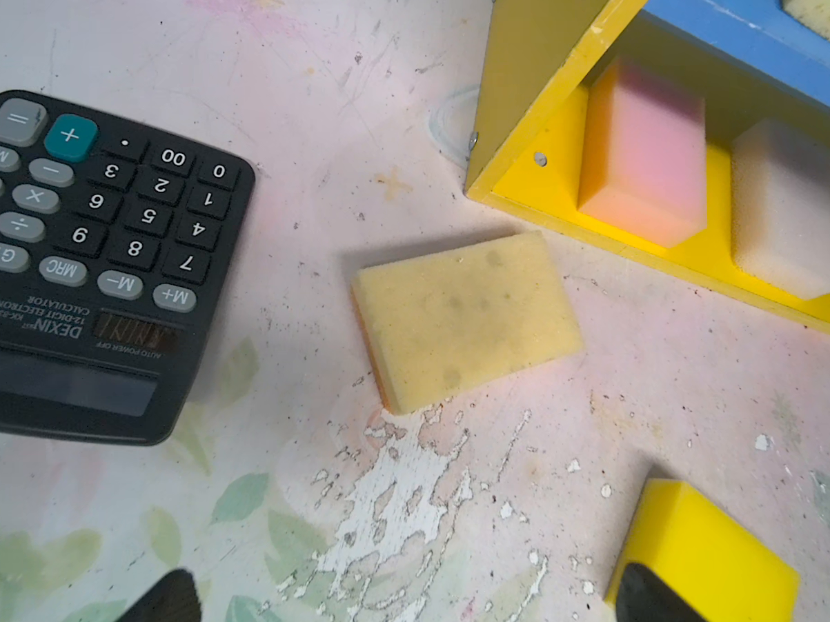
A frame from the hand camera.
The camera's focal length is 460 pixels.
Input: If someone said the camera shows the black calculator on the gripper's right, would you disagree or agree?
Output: disagree
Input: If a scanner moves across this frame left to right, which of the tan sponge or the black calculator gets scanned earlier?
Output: the black calculator
